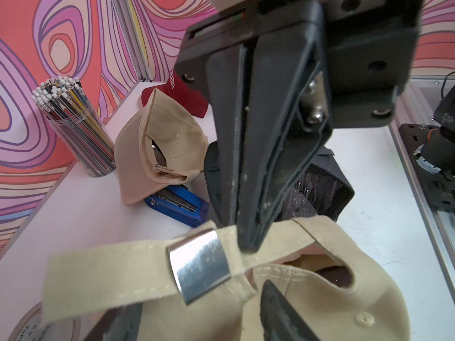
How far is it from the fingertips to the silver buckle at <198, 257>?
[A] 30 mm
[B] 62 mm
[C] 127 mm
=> [A]
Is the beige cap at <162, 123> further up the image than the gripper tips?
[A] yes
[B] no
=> [A]
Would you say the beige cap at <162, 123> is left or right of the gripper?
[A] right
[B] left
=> [B]
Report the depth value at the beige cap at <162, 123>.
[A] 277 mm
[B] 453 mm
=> [B]
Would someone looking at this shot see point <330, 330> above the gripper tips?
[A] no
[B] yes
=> [A]
